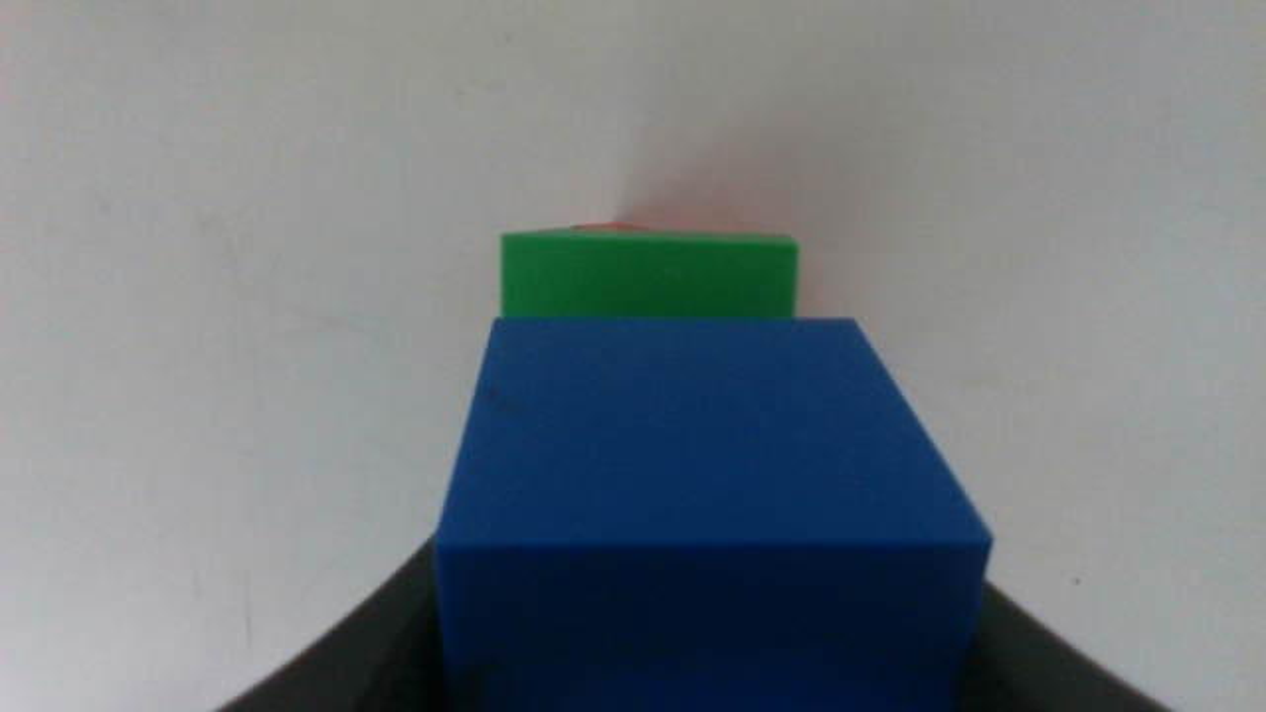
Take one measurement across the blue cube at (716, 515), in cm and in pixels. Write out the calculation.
Physical size ~ 5.1 cm
Endpoints: (444, 515), (976, 515)
Size in the image = 976 - 444 = 532 px
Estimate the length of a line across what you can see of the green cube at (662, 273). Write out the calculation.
Physical size ~ 5.2 cm
Endpoints: (501, 273), (796, 273)
Size in the image = 796 - 501 = 295 px
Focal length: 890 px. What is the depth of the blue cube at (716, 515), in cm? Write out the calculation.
Depth = focal length * physical size / size in the image = 890 * 5.1 / 532 = 8.5 cm
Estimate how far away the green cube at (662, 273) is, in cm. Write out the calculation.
Depth = focal length * physical size / size in the image = 890 * 5.2 / 295 = 15.7 cm
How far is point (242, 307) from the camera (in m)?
0.259
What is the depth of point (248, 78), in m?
0.251
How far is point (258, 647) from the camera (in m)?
0.271
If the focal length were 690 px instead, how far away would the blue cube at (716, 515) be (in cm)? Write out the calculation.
Depth = focal length * physical size / size in the image = 690 * 5.1 / 532 = 6.6 cm
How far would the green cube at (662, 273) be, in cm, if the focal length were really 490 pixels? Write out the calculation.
Depth = focal length * physical size / size in the image = 490 * 5.2 / 295 = 8.6 cm
